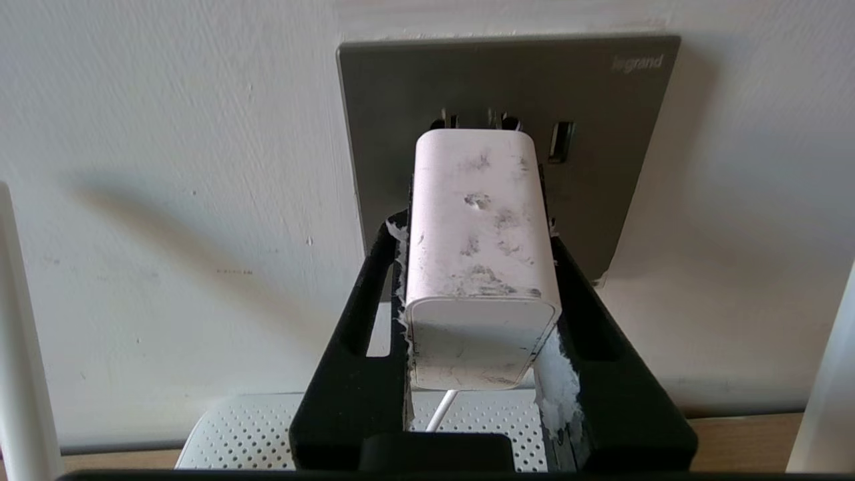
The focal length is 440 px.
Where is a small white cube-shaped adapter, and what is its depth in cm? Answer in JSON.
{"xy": [482, 311], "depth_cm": 8.5}
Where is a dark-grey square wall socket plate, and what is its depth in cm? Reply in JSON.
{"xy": [589, 82], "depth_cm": 11.3}
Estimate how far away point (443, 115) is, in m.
0.117
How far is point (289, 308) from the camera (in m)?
0.172
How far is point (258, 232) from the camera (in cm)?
15.0
